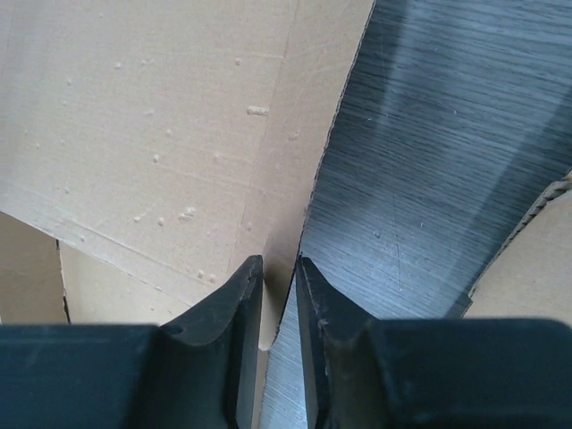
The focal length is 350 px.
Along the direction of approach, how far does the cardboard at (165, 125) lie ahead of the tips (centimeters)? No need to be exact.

8 centimeters

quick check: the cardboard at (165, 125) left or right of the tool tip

left

